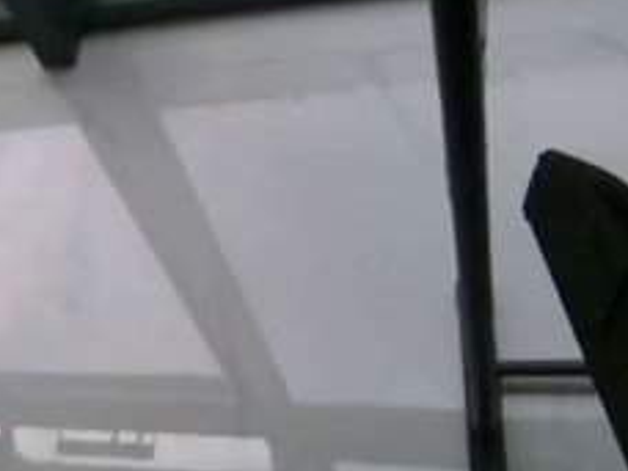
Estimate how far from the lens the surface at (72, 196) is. 110.7cm
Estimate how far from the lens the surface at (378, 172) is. 108.6cm
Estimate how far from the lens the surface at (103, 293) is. 104.1cm
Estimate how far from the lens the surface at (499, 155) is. 107.8cm
